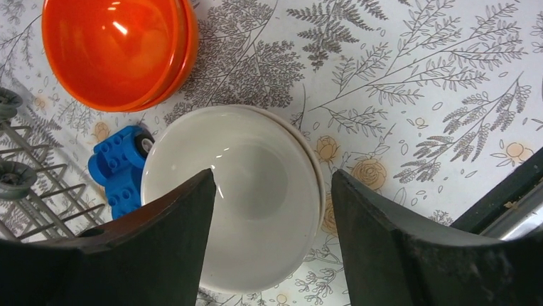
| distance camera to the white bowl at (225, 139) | 8 inches. |
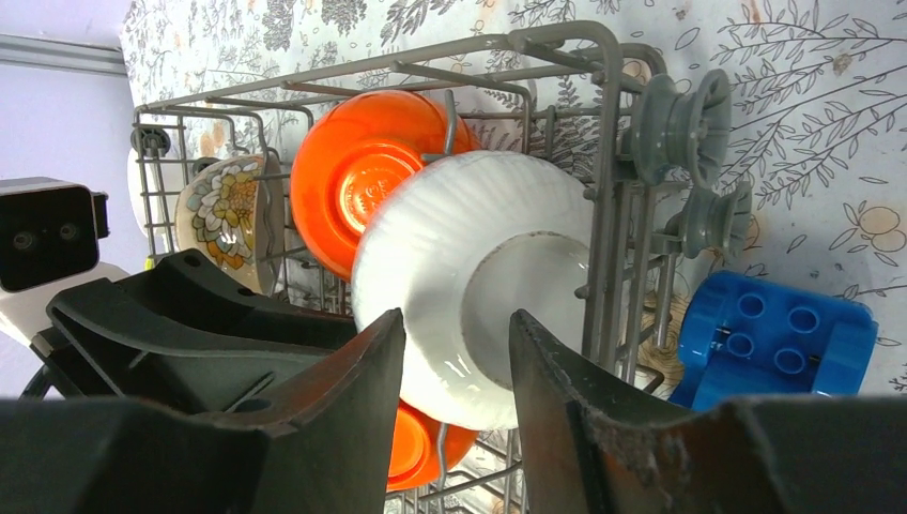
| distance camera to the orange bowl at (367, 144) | 9 inches. |
